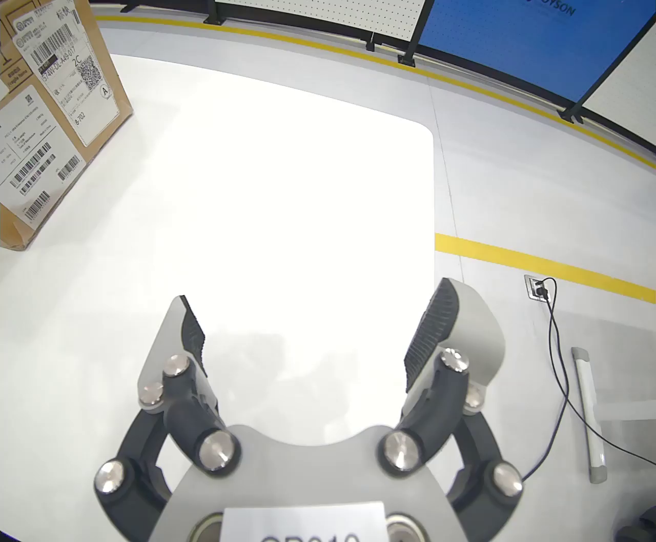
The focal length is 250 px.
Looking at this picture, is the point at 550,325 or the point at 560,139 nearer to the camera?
the point at 550,325

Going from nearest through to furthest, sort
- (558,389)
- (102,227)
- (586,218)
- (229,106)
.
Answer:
(102,227) < (229,106) < (558,389) < (586,218)

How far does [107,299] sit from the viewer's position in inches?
8.68

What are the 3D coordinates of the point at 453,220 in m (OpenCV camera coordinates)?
(0.633, -0.207, 1.173)

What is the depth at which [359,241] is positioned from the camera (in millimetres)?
284

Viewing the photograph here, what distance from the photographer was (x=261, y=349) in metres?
0.221

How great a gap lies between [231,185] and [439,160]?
1.402m

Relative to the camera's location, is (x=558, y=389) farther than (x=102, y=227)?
Yes

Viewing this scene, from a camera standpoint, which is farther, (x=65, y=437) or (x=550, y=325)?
(x=550, y=325)

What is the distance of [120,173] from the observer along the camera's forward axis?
0.278 m

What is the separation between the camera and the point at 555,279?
1.124m

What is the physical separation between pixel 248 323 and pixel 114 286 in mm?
130

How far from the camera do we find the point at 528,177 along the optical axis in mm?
1425

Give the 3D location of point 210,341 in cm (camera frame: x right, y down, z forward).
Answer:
(-9.8, 6.9, 21.8)

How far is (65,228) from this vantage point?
0.242 meters

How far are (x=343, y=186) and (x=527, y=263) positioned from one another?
126.7 cm

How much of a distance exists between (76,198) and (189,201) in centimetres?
12.1

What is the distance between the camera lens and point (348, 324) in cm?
23.9

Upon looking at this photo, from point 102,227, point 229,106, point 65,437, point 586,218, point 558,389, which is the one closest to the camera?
point 65,437

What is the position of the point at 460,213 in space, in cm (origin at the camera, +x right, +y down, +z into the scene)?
(68.1, -24.8, 119.8)

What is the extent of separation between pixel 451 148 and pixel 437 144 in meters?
0.093

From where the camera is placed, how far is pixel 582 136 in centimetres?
178.3

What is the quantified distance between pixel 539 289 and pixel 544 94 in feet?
5.706
